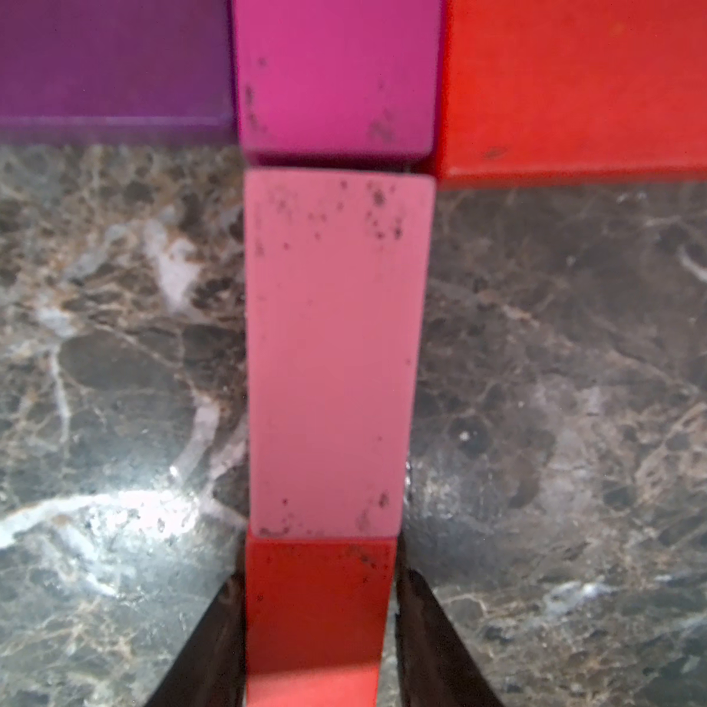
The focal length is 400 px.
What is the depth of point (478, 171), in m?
0.061
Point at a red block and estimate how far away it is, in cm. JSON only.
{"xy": [630, 86], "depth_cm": 5.9}
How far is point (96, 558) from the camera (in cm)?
9.2
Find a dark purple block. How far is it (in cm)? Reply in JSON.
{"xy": [5, 66], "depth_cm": 5.4}
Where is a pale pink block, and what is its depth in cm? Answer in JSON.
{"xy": [335, 354], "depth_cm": 6.6}
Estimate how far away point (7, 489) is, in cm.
8.7
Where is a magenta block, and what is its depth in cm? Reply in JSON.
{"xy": [335, 81], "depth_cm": 5.5}
